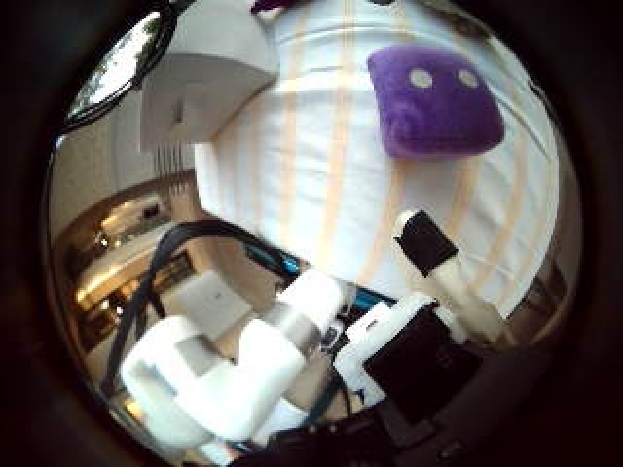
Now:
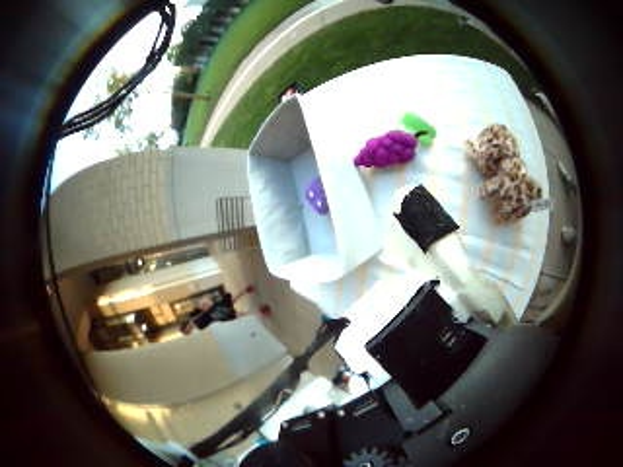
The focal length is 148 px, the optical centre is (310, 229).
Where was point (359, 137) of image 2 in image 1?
out of view
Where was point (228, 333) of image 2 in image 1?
[195, 296]
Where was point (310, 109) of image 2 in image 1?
out of view
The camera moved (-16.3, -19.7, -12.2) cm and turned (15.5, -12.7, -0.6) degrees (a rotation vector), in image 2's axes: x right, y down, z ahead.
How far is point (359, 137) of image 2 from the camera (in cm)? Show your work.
In image 1: out of view, so can't triangulate
Estimated depth ≈ 30.2 cm
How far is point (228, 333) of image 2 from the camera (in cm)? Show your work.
In image 1: (195, 296)
Lens distortion: too large to triangulate
Estimated depth ≈ 289.9 cm
